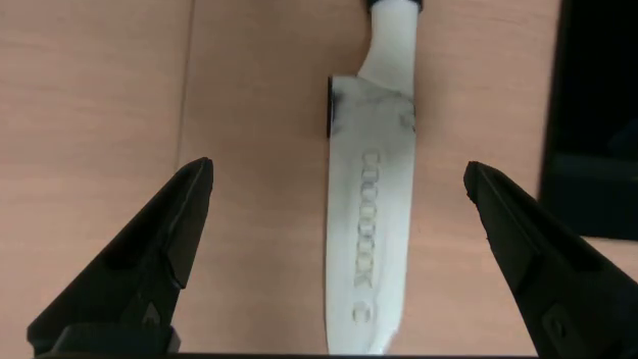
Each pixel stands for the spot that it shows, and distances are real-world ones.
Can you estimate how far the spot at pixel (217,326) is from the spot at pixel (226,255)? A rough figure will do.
about 0.04 metres

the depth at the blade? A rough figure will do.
about 0.19 metres

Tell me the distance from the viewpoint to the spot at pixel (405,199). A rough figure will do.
about 0.19 metres

